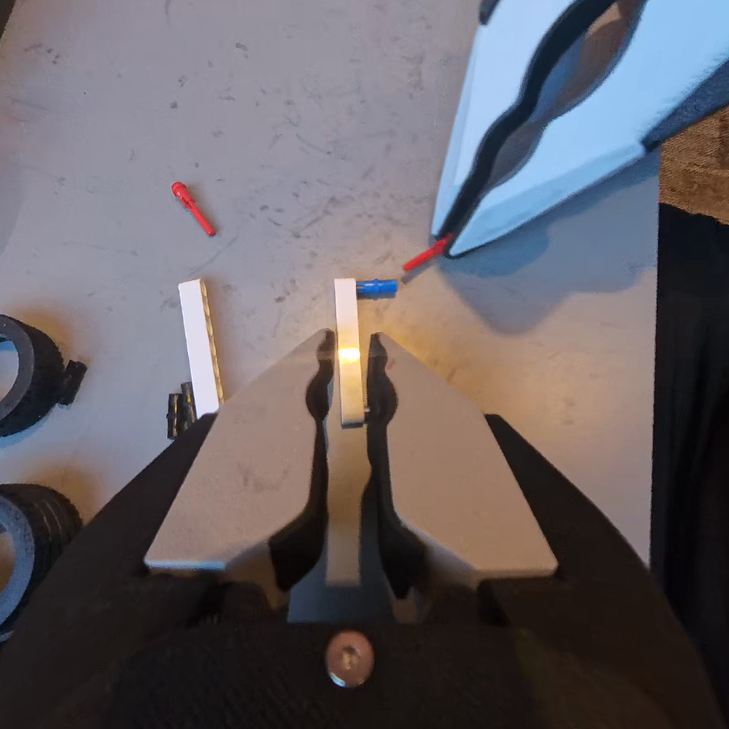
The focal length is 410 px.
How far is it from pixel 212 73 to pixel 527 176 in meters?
0.15

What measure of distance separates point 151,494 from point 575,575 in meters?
0.07

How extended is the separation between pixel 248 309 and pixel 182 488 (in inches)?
3.69

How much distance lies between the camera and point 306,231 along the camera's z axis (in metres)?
0.17

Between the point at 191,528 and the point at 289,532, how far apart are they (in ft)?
0.06

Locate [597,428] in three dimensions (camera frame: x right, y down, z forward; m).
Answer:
(0.084, 0.024, 0.151)

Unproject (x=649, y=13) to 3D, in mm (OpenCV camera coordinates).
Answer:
(72, -88, 108)

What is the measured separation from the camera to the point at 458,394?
0.10 m

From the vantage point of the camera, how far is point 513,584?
0.202ft

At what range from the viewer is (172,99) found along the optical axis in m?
0.18

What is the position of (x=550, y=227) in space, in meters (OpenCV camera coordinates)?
(0.076, -0.056, 0.172)

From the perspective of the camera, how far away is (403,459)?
83 mm

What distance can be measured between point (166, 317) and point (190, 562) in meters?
0.12

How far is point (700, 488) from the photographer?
232 mm

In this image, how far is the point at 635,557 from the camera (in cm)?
6.6

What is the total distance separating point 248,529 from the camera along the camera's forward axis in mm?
68

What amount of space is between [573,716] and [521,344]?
128mm

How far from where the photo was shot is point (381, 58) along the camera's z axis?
0.625 ft
